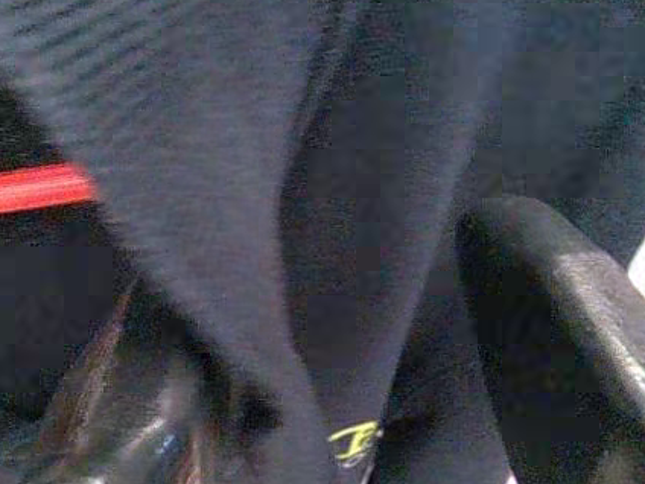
### Does the spot at pixel (155, 379) sit beyond the 9 centimetres mark from the camera? Return a boolean.
false

### What depth does the camera see the spot at pixel (598, 46) at (centimetres)? A rough figure will do. Leave out the unit.
11

### Which would the camera see as farther away: the spot at pixel (625, 306) or the spot at pixel (490, 363)?
spot at pixel (490, 363)

